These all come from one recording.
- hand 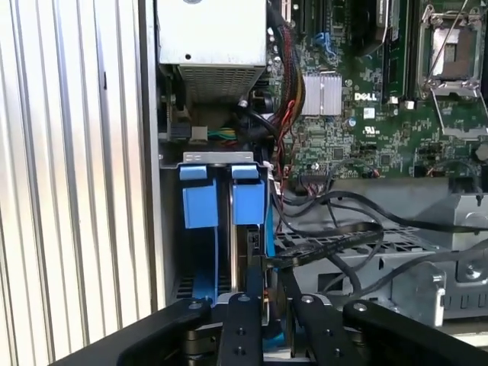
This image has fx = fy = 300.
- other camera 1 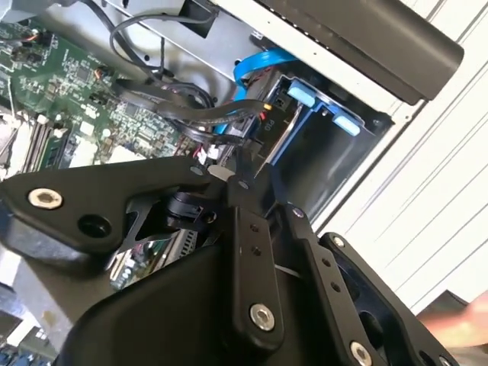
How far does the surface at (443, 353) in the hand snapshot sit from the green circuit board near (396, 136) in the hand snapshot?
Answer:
31.7 centimeters
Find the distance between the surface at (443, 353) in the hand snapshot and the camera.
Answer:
That's 7.5 centimeters.
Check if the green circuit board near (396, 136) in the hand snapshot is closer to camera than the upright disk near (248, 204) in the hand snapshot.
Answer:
nope
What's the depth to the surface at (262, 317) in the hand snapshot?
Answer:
That's 9.8 centimeters.
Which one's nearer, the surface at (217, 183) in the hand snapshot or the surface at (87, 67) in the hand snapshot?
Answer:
That's the surface at (217, 183) in the hand snapshot.
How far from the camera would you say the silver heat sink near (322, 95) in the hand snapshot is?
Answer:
The silver heat sink near (322, 95) in the hand snapshot sits about 32.3 centimeters away.
